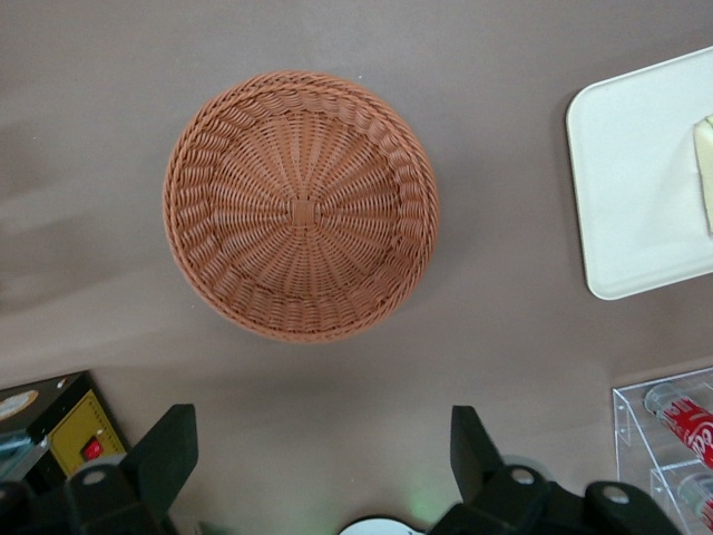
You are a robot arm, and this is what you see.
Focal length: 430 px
Question: Depth to the spot at pixel (598, 260), please. Measure in cm.
Answer: Approx. 54.2 centimetres

Question: Where in the image can you see the basket?
Answer: (298, 206)

Question: Find the distance between the spot at pixel (407, 226) and the camera. Measure in cm.
Answer: Approx. 49.4 centimetres

Question: What distance separates the tray at pixel (636, 180) from the spot at pixel (87, 357)? Measure in cm.
Answer: Approx. 72.9 centimetres

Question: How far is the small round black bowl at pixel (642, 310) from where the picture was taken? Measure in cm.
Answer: No small round black bowl in this image

